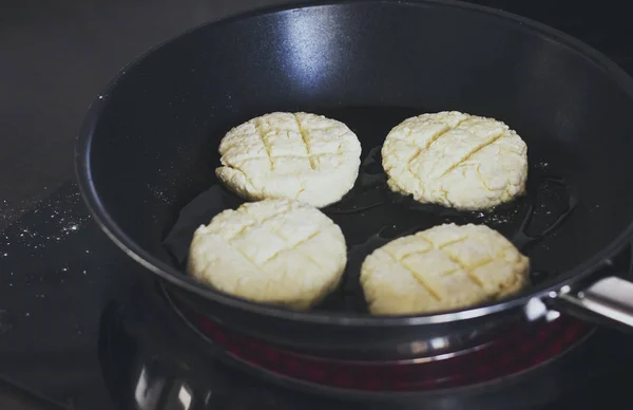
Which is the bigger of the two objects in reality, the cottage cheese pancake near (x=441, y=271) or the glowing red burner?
glowing red burner
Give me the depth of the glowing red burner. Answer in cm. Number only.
47.4
